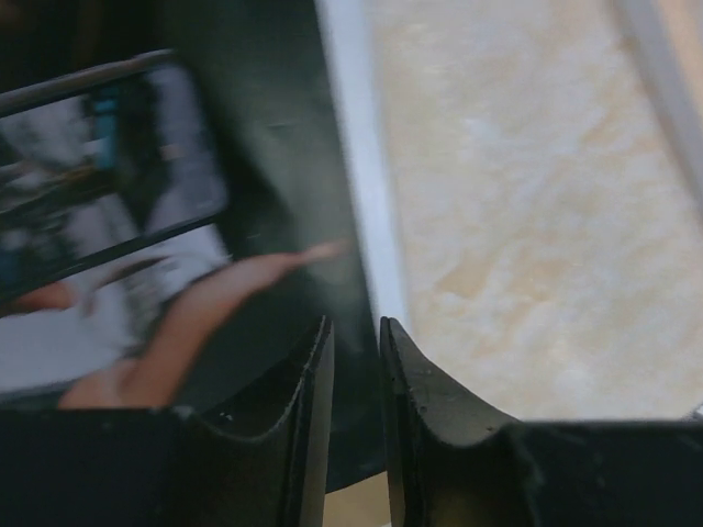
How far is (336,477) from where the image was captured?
28.6cm

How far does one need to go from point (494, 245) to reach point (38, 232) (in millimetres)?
220

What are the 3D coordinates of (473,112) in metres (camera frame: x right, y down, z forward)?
(0.060, -0.074, 0.232)

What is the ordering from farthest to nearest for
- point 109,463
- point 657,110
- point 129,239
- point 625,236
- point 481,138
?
point 625,236
point 657,110
point 481,138
point 129,239
point 109,463

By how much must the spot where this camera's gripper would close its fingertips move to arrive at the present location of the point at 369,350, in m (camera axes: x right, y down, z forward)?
(0.009, 0.029, 0.113)

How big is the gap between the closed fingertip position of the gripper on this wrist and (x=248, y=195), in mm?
95

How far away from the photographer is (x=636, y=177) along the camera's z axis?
0.908 feet

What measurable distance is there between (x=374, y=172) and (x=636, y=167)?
0.164m

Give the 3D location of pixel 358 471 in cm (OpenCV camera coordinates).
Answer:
(0.4, 12.8, 29.1)

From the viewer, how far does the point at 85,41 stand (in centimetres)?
17.7

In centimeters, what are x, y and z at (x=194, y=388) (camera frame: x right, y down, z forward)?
(-7.9, 6.3, 24.0)

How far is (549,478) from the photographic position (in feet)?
0.101

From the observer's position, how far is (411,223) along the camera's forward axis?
0.801 ft

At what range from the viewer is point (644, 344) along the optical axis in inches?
13.06

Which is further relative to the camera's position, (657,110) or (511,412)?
(511,412)

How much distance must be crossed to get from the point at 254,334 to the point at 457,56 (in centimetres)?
16.6

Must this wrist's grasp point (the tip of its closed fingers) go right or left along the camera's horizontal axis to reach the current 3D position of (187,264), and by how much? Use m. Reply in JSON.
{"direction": "left", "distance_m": 0.076}

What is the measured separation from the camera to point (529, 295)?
0.932 ft

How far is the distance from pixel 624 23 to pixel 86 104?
257mm

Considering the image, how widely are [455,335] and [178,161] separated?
0.177m

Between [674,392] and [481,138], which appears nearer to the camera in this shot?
[481,138]

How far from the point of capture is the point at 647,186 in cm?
28.2

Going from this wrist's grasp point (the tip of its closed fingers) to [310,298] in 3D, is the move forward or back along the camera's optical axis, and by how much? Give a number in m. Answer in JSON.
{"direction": "forward", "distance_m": 0.092}

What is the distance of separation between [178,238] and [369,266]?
0.305ft

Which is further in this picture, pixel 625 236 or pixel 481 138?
pixel 625 236

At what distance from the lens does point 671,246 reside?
305mm

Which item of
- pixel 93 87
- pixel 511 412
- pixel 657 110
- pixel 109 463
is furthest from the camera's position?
pixel 511 412
